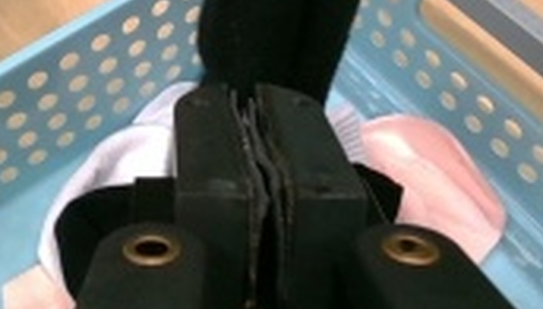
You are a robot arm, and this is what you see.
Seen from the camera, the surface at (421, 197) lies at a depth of 0.305 m.
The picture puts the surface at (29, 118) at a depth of 0.277 m.
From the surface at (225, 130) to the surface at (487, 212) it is 0.238 m.
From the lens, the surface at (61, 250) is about 0.270 m away.
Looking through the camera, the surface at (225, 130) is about 0.092 m away.
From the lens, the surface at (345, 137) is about 0.291 m away.
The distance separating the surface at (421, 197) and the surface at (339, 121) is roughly 0.050 m.
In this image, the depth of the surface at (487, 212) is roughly 0.308 m.
